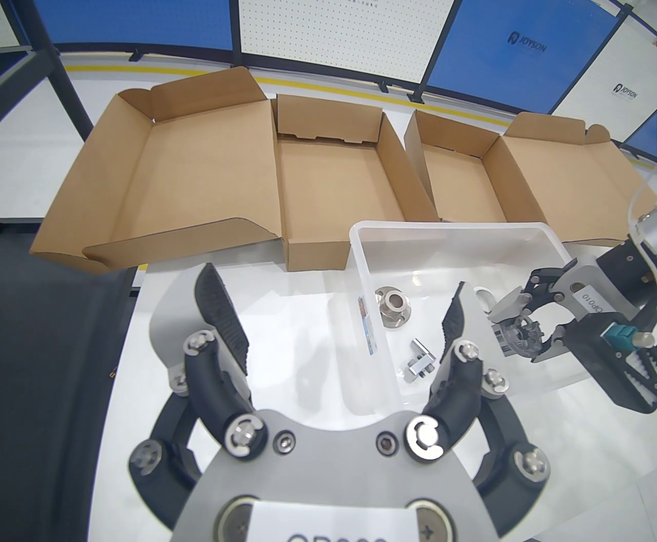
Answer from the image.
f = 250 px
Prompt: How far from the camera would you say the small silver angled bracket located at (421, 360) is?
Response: 29.2 centimeters

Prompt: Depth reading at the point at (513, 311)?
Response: 26.7 centimeters

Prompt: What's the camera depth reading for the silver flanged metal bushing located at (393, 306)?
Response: 32.1 centimeters

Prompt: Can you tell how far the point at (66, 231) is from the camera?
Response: 25.9 centimeters

